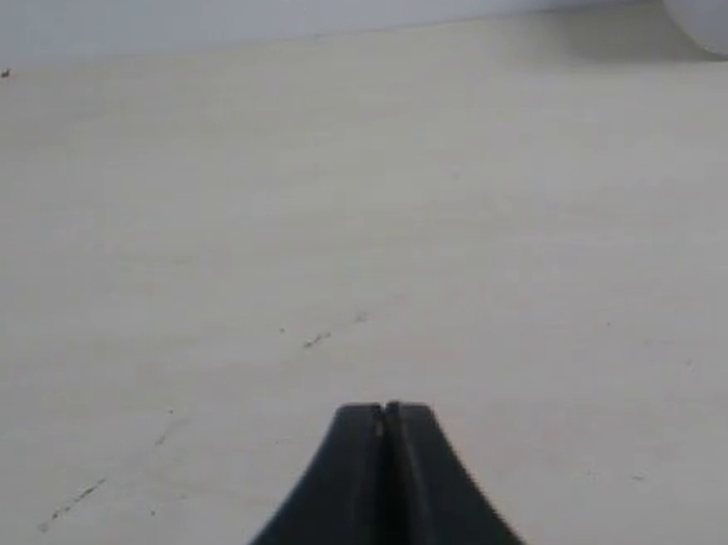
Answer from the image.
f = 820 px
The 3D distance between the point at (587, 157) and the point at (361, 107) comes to 0.160 meters.
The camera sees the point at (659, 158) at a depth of 0.466 meters.
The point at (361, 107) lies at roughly 0.551 meters from the camera.
